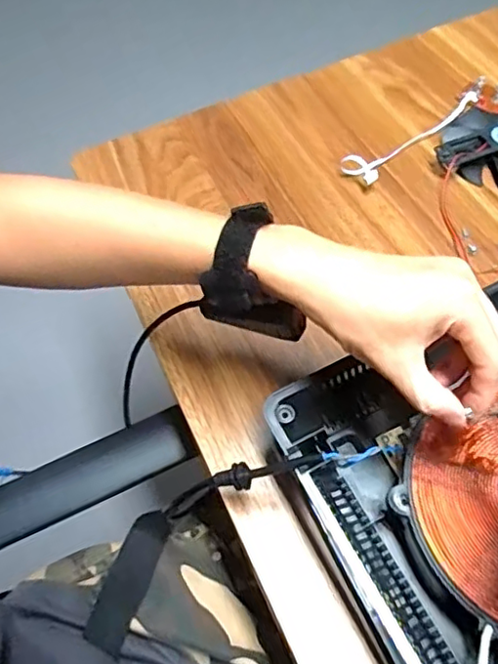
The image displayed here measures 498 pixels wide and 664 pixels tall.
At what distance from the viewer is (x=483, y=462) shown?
0.402m

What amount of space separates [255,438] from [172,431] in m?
0.120

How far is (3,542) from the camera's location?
53.2 centimetres

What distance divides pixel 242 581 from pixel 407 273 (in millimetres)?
359

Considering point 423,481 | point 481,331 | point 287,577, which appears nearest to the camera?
point 481,331

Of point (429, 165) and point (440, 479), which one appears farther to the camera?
point (429, 165)

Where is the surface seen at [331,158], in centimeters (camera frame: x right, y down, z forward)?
(8.5, -18.1, 60.4)

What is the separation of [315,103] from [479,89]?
181 millimetres

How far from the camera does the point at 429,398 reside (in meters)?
0.349

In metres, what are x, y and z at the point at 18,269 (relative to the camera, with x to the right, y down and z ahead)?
(-0.139, -0.041, 0.364)

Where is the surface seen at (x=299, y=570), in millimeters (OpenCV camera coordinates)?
(35, 161, 442)

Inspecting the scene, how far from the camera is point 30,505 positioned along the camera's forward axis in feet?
1.779

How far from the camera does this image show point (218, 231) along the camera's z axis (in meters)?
0.353

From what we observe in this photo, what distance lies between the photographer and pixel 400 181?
1.939ft

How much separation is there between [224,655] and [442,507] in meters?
0.221

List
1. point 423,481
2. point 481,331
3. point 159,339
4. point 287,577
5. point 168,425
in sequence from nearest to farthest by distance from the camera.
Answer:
point 481,331 → point 423,481 → point 287,577 → point 159,339 → point 168,425

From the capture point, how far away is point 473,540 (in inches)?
15.07

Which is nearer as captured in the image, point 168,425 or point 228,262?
point 228,262

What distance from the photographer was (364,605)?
41.6cm

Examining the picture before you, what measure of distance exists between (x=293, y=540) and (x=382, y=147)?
0.389 meters

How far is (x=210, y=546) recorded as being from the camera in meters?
0.588

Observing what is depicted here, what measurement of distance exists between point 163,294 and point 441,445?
0.261 metres
